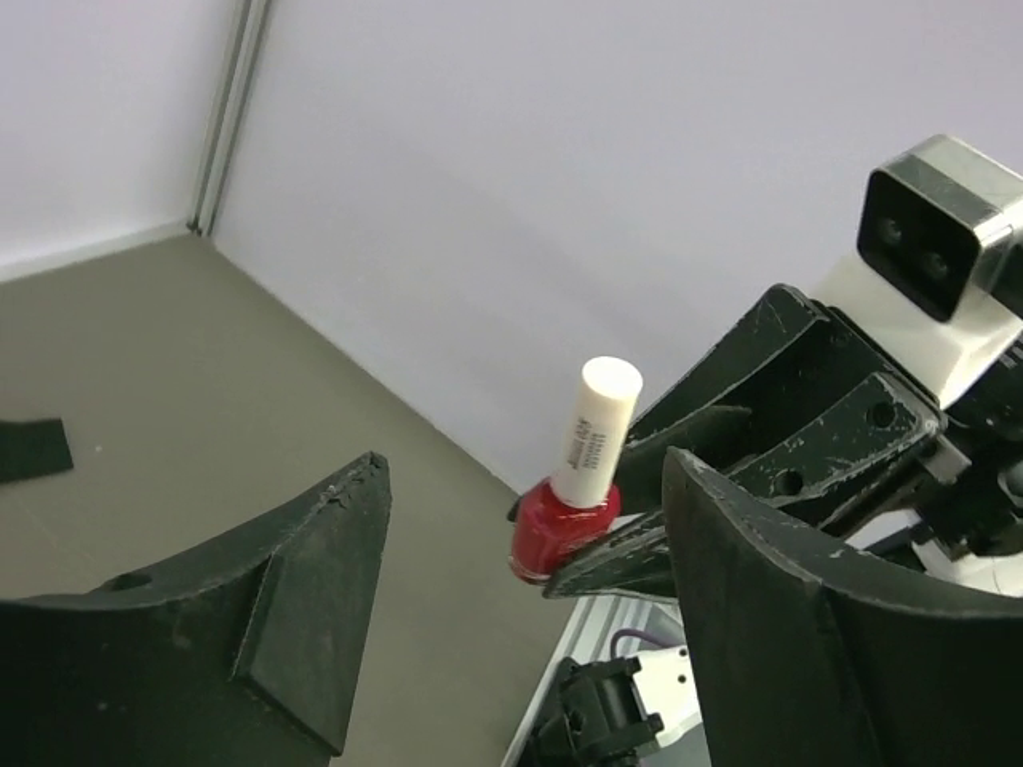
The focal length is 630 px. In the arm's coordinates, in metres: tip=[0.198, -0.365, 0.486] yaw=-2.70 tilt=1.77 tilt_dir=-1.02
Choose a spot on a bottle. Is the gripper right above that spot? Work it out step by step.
Bottle: at (563, 524)
Where the gripper would land: below the picture
Error right in the picture ≈ 0.026 m
Error up in the picture ≈ 0.011 m
Picture right, in the arm's axes = (cos(yaw), sin(yaw)) = (cos(-2.70), sin(-2.70)) = (-0.904, -0.427)
Picture up, in the arm's axes = (-sin(yaw), cos(yaw)) = (0.427, -0.904)
Move = error right · picture right + error up · picture up = 0.026 · (-0.904, -0.427) + 0.011 · (0.427, -0.904) = (-0.019, -0.021) m
Goal = tip + move = (0.198, -0.365) + (-0.019, -0.021) = (0.179, -0.386) m
Distance to move = √((-0.019)² + (-0.021)²) = 0.028 m
Lined up (within 0.02 m)? 0.028 ≥ 0.02, so no
